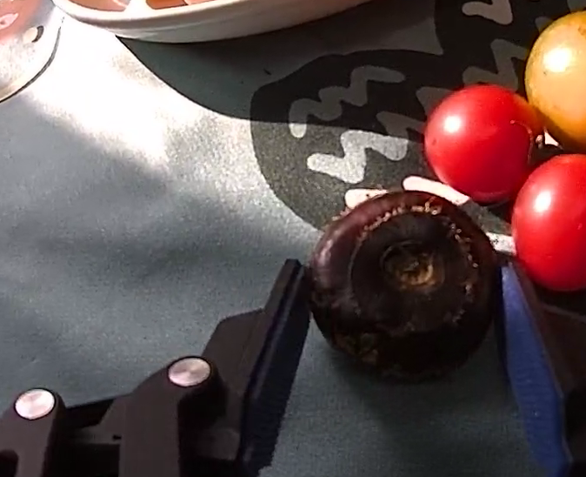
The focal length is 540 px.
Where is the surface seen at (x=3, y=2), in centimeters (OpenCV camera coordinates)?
(-20.0, -14.0, 29.1)

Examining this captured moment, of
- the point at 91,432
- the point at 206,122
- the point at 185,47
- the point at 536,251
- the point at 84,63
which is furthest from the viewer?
the point at 84,63

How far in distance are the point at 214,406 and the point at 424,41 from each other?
0.457 ft

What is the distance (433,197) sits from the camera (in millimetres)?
117

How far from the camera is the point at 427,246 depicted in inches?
4.47

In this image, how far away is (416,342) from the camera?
110 millimetres

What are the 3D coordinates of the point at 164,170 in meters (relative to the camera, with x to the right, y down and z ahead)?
(-0.043, -0.021, 0.173)

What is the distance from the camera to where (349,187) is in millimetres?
150

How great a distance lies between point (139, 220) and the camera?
166 millimetres

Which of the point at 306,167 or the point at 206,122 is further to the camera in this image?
the point at 206,122

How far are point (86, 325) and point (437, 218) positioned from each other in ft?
0.355

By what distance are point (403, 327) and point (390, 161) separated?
0.057 m

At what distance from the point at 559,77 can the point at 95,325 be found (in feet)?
0.478

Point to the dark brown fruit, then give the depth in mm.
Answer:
(401,298), 112 mm

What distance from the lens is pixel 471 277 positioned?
0.110 meters

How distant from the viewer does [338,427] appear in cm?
12.0

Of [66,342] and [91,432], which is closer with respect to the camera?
[91,432]

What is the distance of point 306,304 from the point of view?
0.119 metres
